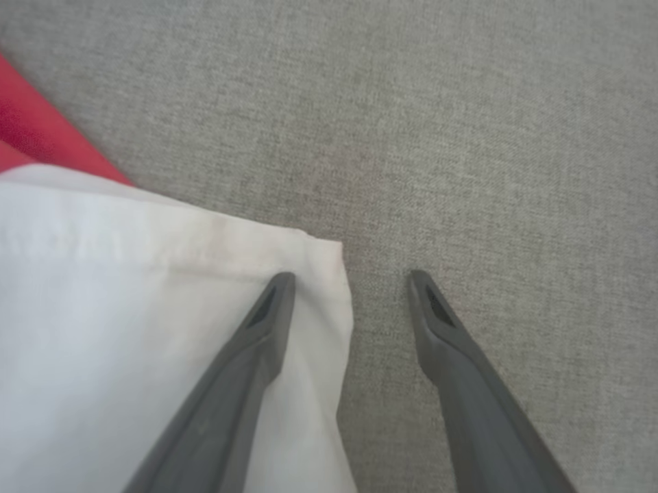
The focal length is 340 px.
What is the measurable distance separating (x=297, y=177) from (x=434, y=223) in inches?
1.79

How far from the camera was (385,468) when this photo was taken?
0.315 ft

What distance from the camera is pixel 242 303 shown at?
10.0 cm

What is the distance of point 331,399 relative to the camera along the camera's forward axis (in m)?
0.10

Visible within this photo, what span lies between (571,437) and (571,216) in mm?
76

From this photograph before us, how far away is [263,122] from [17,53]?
0.08 meters

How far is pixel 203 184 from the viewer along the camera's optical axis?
0.10 meters

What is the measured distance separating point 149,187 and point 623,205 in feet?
0.52

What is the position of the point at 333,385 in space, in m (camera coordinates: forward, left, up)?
(0.096, -0.001, -0.041)

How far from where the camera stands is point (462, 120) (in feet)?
0.37

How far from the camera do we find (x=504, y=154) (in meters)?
0.11

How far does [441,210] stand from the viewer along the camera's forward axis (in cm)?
10.7

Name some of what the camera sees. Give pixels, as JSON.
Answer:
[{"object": "white sleeve", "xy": [129, 287]}]

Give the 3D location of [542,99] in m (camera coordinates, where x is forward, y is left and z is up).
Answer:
(0.116, -0.077, 0.053)

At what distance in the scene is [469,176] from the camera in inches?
4.30
